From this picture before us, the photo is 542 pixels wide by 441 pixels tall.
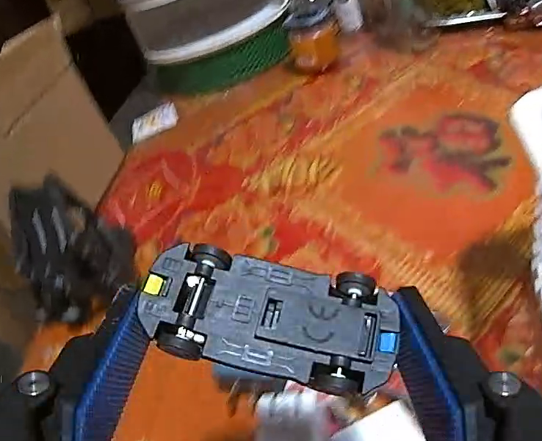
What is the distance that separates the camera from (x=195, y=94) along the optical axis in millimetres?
650

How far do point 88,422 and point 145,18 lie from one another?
629mm

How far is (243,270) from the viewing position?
4.56 inches

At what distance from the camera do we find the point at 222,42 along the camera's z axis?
0.60 m

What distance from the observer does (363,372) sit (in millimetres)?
101

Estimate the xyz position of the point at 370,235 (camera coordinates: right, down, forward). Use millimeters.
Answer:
(79, 13, 356)

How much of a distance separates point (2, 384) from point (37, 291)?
0.10 m

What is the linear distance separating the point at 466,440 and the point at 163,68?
672mm

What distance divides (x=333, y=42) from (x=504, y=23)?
0.25 m

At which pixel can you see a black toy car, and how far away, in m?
[272, 323], 0.108 m

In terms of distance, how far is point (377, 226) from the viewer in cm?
36.0

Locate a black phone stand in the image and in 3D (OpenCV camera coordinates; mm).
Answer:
(62,250), at (-177, 28, 356)

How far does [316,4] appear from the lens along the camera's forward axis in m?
0.56

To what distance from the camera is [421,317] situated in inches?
3.94

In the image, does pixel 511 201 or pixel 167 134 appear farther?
pixel 167 134

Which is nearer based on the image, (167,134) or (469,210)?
(469,210)

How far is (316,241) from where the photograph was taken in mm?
369

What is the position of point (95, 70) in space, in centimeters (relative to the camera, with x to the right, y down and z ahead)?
(-48.9, -40.7, 113.3)

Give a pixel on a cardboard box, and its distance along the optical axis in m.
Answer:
[4, 153], 0.364 m
